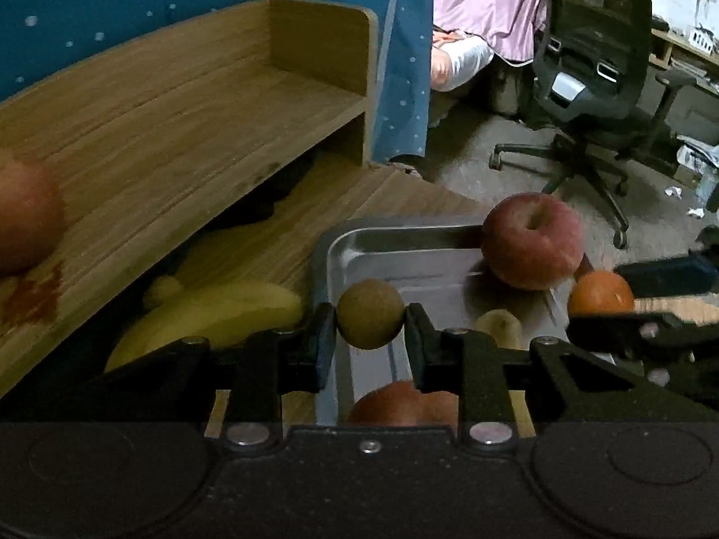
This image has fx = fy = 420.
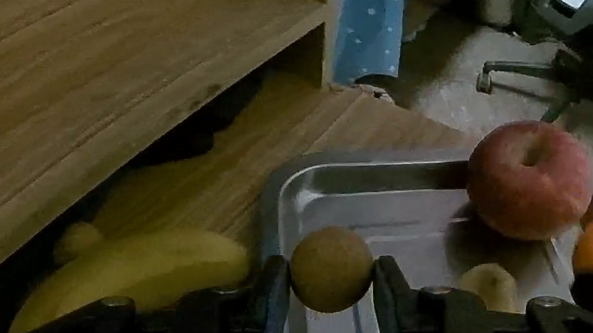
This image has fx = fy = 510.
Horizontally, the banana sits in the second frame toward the left.
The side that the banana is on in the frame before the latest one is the left.
